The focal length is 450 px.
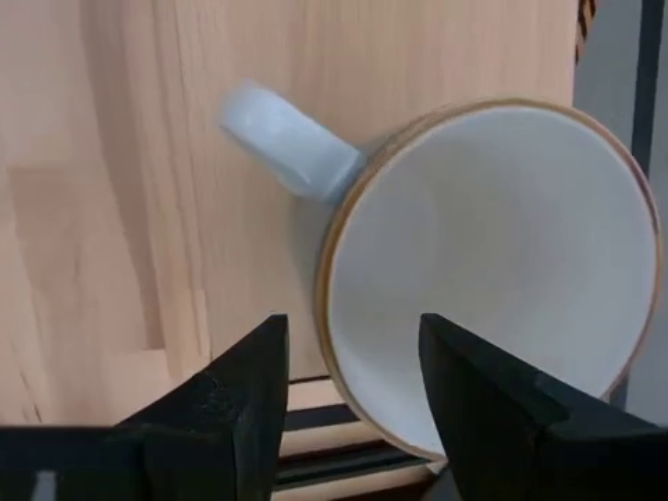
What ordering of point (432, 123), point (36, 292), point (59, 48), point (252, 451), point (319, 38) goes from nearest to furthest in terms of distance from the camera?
1. point (252, 451)
2. point (432, 123)
3. point (319, 38)
4. point (59, 48)
5. point (36, 292)

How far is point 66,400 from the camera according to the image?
1.147 ft

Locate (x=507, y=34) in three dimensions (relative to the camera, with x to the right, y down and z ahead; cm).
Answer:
(8.5, -10.6, 22.5)

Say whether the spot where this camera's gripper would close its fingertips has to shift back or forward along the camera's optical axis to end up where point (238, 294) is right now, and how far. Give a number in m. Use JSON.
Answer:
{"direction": "forward", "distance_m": 0.109}

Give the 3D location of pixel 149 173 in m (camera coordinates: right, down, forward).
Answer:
(-0.139, -0.058, 0.334)

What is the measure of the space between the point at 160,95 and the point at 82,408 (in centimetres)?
25.5

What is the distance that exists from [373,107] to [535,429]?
0.180 m

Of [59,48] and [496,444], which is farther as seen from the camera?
[59,48]

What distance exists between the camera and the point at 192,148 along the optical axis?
0.663ft

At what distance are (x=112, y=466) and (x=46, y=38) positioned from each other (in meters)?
0.364

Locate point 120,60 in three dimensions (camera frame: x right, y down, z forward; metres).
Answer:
(-0.153, -0.136, 0.316)

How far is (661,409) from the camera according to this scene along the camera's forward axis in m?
1.660

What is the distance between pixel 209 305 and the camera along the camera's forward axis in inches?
8.53

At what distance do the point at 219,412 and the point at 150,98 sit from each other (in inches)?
12.56

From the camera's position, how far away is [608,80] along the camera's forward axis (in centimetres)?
133.9

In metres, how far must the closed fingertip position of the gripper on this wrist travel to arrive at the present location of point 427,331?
0.017

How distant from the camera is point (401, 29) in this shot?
0.696ft

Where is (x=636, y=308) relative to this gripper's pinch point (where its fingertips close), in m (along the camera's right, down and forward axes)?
(0.079, -0.003, 0.020)

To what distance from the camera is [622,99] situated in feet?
4.474

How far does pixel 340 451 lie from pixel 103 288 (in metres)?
0.250

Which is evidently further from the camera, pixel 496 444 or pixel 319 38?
pixel 319 38

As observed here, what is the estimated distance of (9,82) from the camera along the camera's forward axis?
30.3 centimetres

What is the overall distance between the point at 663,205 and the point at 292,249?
1.659 meters

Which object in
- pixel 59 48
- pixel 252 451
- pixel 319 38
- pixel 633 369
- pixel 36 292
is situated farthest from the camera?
pixel 633 369

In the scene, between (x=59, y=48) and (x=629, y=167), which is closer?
(x=629, y=167)

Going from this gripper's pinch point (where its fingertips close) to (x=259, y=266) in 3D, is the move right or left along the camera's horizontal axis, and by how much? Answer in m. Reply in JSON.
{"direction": "left", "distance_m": 0.042}

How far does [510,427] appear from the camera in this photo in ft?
0.223
